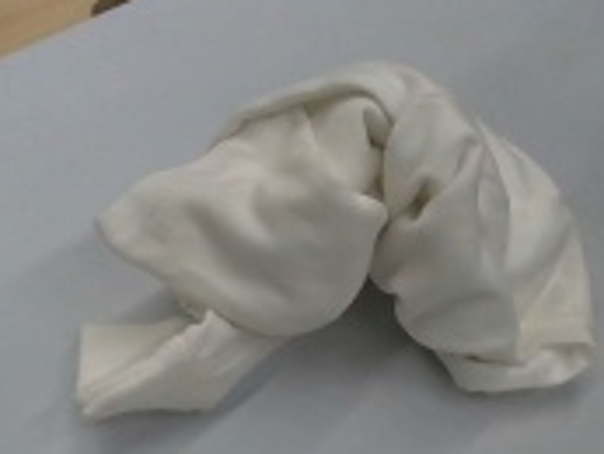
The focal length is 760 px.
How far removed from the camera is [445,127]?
9.29 inches

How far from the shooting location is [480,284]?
243 millimetres

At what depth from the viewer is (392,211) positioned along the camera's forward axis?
0.242m

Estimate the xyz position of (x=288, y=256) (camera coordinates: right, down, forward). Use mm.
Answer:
(-5, 9, 235)

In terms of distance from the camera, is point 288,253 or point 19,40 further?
point 19,40

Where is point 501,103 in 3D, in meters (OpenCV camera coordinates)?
(0.108, -0.067, 0.427)

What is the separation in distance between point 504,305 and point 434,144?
59 millimetres

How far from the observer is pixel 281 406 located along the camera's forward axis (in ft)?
0.886

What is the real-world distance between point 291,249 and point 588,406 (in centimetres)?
13.8

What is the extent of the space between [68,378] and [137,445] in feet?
0.124

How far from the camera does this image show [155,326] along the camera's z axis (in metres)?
0.280

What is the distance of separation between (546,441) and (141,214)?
0.166 m

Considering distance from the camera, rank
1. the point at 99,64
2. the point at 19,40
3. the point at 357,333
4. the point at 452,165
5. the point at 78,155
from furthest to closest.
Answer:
the point at 19,40, the point at 99,64, the point at 78,155, the point at 357,333, the point at 452,165

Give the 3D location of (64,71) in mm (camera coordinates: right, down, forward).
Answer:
(-125, -82, 397)

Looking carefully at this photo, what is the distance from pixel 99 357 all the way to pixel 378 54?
0.852 ft

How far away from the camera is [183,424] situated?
10.22 inches

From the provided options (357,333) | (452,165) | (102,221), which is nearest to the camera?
(452,165)

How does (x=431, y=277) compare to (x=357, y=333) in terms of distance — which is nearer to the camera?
(x=431, y=277)

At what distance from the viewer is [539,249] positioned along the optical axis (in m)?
0.300

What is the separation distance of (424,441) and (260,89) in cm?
21.5

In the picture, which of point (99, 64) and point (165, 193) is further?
point (99, 64)

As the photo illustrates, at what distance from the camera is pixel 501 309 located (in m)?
0.251

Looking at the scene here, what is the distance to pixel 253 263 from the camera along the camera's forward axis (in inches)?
9.42
